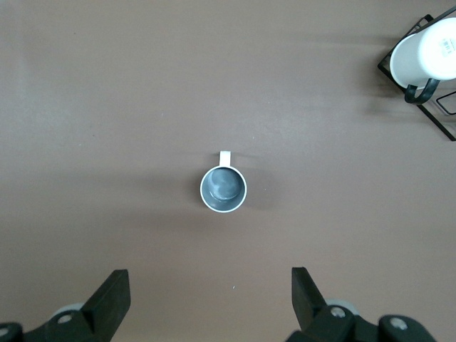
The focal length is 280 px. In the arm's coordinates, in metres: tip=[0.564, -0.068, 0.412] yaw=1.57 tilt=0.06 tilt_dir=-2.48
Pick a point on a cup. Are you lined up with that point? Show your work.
Cup: at (224, 185)
Going straight down, the gripper lands at: (229, 187)
Offset right in the picture ≈ -0.011 m
Offset up in the picture ≈ 0.003 m
Picture right, in the arm's axes = (cos(yaw), sin(yaw)) = (cos(1.57), sin(1.57)) = (0.001, 1.000)
Picture up, in the arm's axes = (-sin(yaw), cos(yaw)) = (-1.000, 0.001)
Move = offset right × picture right + offset up × picture up = -0.011 × (0.001, 1.000) + 0.003 × (-1.000, 0.001) = (-0.003, -0.011) m
Target = tip + move = (0.564, -0.068) + (-0.003, -0.011) = (0.561, -0.079) m
Distance to move = √((-0.003)² + (-0.011)²) = 0.011 m
Lined up (within 0.02 m)? 0.011 < 0.02, so yes
